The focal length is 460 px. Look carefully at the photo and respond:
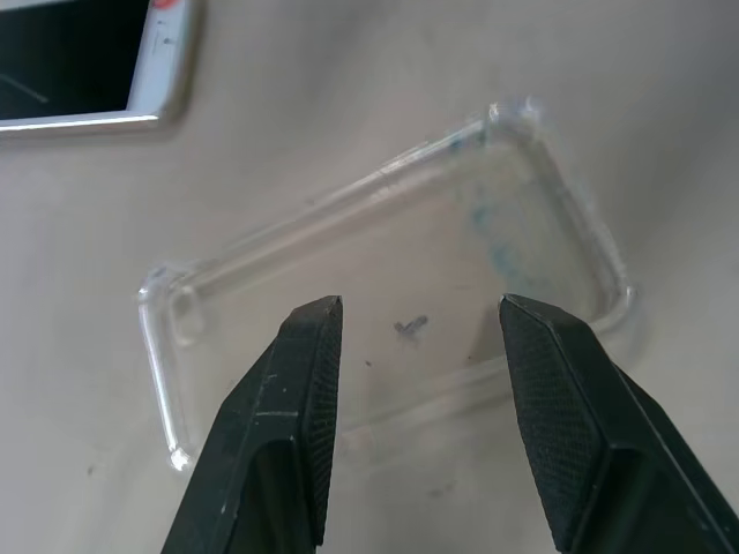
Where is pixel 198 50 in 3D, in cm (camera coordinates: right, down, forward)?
(-5.3, -7.1, 14.0)

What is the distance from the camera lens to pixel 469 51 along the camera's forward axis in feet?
0.38

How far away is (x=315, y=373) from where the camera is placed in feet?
0.23

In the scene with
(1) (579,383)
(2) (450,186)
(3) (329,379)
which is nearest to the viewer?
(1) (579,383)

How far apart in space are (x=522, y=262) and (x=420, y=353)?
0.102ft

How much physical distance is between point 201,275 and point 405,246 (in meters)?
0.06

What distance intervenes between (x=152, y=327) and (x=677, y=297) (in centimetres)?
12.8

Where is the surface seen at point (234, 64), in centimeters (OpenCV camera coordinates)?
(-4.0, -6.5, 13.6)

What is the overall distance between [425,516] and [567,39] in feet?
0.37

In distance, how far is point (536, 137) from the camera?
10.8 centimetres

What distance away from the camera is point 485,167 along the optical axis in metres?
0.11

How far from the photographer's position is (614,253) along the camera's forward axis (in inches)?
3.75

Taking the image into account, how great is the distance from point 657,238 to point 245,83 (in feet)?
0.38

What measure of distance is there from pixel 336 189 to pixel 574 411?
8.0 centimetres

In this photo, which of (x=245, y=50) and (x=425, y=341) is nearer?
(x=425, y=341)

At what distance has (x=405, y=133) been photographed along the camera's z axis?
118 mm

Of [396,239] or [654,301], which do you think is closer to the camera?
[654,301]

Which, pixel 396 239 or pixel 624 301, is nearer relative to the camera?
pixel 624 301

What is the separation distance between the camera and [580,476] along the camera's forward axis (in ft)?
0.21

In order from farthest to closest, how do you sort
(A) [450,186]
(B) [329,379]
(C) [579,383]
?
(A) [450,186]
(B) [329,379]
(C) [579,383]

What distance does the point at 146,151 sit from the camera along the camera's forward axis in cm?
13.9

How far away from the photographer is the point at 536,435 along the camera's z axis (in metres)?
0.08

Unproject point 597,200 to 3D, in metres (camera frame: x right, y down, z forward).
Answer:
(0.050, -0.018, 0.100)
